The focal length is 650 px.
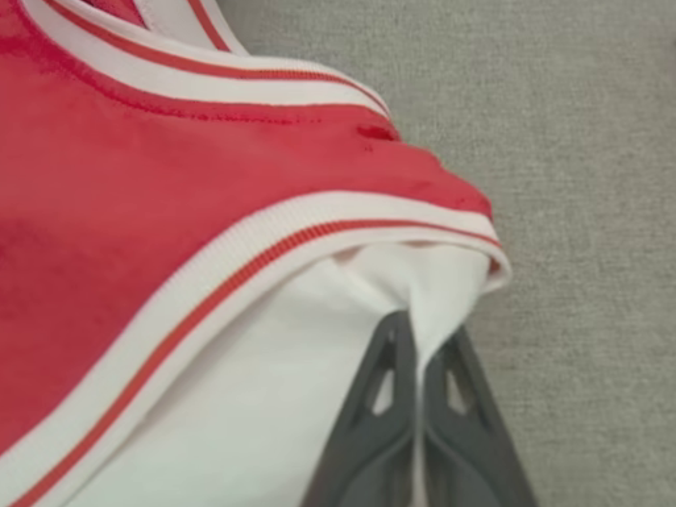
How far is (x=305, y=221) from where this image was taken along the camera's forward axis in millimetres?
136

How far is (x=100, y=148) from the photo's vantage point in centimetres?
18.1

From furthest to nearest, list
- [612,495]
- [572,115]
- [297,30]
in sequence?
[297,30]
[572,115]
[612,495]

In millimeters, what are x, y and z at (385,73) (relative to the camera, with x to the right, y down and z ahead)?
(16, -61, 221)

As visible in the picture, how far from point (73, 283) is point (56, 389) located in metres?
0.024

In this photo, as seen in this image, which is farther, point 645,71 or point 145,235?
point 645,71

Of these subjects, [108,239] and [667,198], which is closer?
[108,239]

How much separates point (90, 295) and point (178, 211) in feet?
0.090

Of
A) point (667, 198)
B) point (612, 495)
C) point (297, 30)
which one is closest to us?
point (612, 495)

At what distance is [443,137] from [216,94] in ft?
0.221

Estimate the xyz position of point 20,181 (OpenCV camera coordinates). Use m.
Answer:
(-0.077, -0.018, 0.169)

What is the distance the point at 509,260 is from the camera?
6.75 inches

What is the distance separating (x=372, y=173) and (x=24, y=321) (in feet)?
0.278

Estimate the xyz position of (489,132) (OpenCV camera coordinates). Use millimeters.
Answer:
(47, -38, 200)

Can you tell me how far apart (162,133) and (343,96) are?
50 millimetres

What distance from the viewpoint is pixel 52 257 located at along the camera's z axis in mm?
154

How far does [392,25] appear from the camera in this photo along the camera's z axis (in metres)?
0.237

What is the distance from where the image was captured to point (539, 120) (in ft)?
0.664

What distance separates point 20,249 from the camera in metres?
0.156

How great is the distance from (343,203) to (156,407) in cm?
5.7

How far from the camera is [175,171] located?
0.572ft

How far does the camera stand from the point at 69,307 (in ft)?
0.495

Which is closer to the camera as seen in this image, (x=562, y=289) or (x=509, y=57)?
(x=562, y=289)
